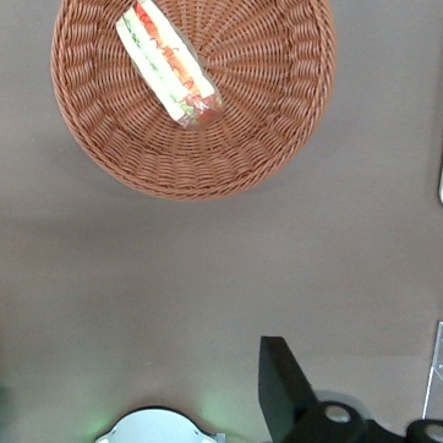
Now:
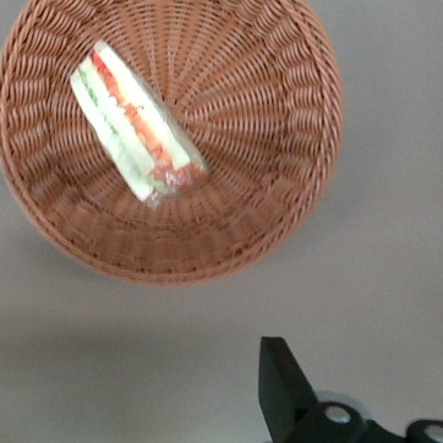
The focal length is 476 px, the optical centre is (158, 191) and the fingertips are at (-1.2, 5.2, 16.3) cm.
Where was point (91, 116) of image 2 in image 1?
[134, 55]
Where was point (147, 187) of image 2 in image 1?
[180, 111]
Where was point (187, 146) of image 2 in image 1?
[211, 83]
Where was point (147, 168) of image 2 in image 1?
[181, 96]
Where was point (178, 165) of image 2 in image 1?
[205, 95]
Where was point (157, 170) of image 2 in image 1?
[189, 97]
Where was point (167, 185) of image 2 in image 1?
[195, 109]
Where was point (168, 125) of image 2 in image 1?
[197, 64]
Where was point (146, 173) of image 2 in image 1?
[180, 99]
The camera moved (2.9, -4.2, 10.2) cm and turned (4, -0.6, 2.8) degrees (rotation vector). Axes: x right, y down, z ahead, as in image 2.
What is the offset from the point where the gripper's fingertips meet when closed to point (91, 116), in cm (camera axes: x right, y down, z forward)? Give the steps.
In image 1: (134, 55)
Lens distortion: small
With the camera's turn undone = (134, 55) rotated by (-4, 0.6, -2.8) degrees = (134, 92)
Disparity in x = 134 − 91 = 43 px
Pixels from centre = 134 − 158 = -24 px
Depth = (focal length × move right − pixels from centre × move ahead) ÷ disparity = (476 × 2.9 − (-24) × 10.2) ÷ 43 = (1380.4 − (-244.8)) ÷ 43 = 1625.2 ÷ 43 = 37.8 cm
Right of the camera = (x − centre x) × depth ÷ focal length = (91 − 158) × 37.8 ÷ 476 = -5.3 cm
Down from the camera = (y − centre y) × depth ÷ focal length = (116 − 191) × 37.8 ÷ 476 = -6.0 cm
From the fingertips = (right, down, depth) − fingertips = (-5.3, -6.0, 37.8) − (-1.2, 5.2, 16.3) = (-4.1, -11.2, 21.5) cm
Between the fingers? no
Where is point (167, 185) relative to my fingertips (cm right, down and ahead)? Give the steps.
In image 1: (195, 109)
Lens distortion: small
With the camera's turn undone = (195, 109) rotated by (-4, 0.6, -2.8) degrees = (196, 141)
Disparity in y = 141 − 185 = -44 px
Pixels from centre = 141 − 191 = -50 px
Depth = (focal length × move down − pixels from centre × move ahead) ÷ disparity = (476 × (-4.2) − (-50) × 10.2) ÷ (-44) = (-1999.2 − (-510)) ÷ (-44) = -1489.2 ÷ (-44) = 33.8 cm
Right of the camera = (x − centre x) × depth ÷ focal length = (167 − 158) × 33.8 ÷ 476 = 0.6 cm
Down from the camera = (y − centre y) × depth ÷ focal length = (185 − 191) × 33.8 ÷ 476 = -0.4 cm
From the fingertips = (right, down, depth) − fingertips = (0.6, -0.4, 33.8) − (-1.2, 5.2, 16.3) = (1.8, -5.6, 17.5) cm
Between the fingers? no
